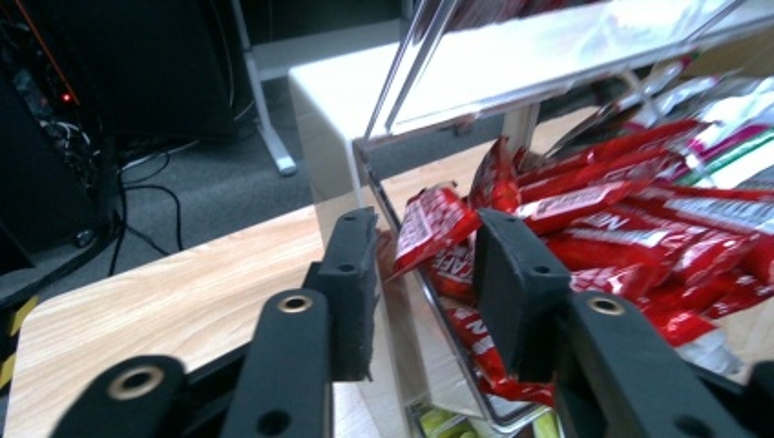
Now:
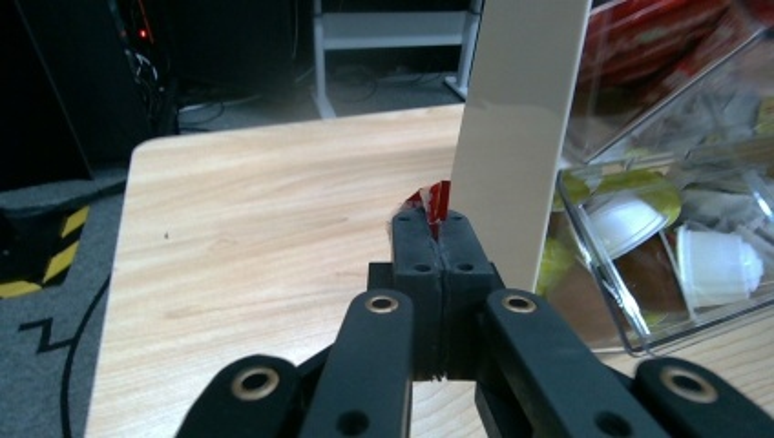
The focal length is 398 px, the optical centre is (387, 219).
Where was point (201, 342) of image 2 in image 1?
out of view
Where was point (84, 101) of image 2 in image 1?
[9, 188]
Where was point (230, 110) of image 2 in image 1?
[176, 159]
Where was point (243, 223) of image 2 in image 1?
hidden
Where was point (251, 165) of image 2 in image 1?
[153, 315]
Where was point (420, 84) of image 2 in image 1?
hidden
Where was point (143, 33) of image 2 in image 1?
[66, 97]
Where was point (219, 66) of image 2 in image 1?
[155, 117]
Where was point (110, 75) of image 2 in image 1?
[32, 158]
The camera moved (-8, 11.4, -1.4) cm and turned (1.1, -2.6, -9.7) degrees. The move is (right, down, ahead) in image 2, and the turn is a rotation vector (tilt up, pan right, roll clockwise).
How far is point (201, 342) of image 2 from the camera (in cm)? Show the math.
Match in image 1: out of view, so can't triangulate
Estimated depth ≈ 24.9 cm
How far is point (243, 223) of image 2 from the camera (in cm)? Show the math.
Match in image 1: hidden, so can't triangulate
Estimated depth ≈ 33.0 cm
